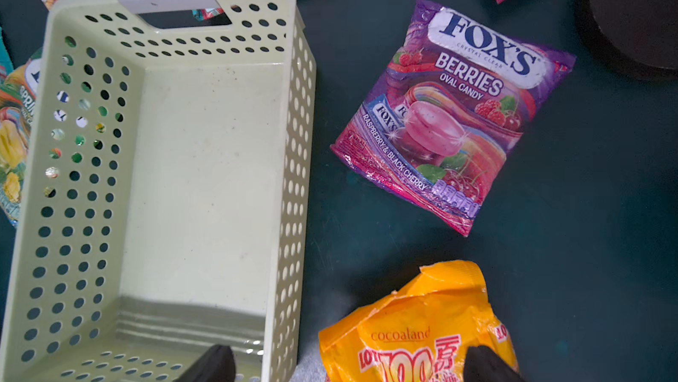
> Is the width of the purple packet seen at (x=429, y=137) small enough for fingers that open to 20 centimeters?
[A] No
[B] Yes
[B]
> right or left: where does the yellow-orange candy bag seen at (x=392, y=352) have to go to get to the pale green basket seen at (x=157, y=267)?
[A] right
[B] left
[B]
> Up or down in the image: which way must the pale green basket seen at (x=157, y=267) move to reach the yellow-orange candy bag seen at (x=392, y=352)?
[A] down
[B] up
[A]
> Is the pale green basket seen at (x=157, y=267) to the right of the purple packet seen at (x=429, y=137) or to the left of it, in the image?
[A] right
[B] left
[B]
